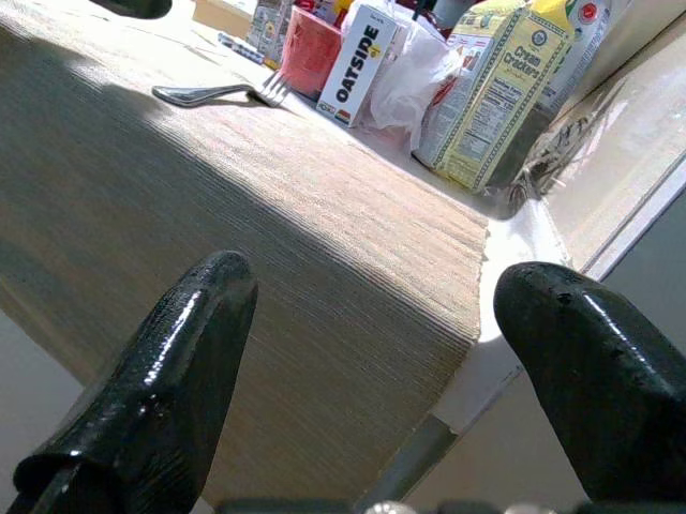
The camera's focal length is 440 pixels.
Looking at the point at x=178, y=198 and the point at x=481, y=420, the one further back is the point at x=178, y=198.
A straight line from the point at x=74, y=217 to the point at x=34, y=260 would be 58 mm long.
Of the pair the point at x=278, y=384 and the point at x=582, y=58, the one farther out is the point at x=582, y=58.
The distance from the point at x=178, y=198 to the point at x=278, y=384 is 97 mm.
